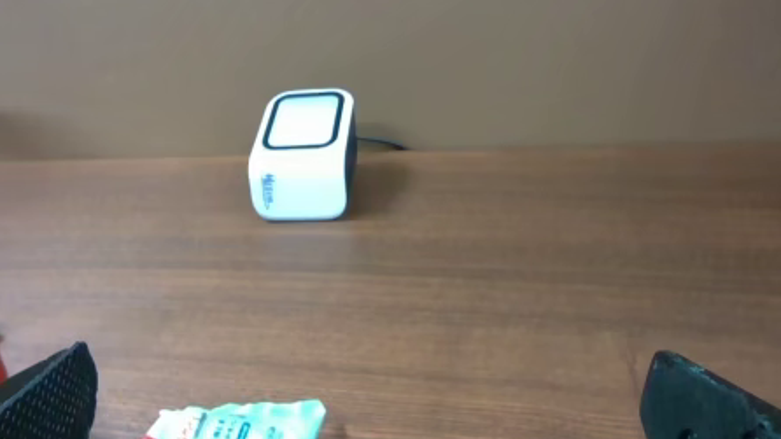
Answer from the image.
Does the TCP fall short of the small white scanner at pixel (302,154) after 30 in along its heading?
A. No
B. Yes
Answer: A.
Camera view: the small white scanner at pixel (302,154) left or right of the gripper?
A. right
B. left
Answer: B.
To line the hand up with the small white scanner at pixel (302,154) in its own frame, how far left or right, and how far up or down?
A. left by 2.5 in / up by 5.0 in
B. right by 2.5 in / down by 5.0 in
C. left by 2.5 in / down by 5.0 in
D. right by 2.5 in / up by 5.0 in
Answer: C.
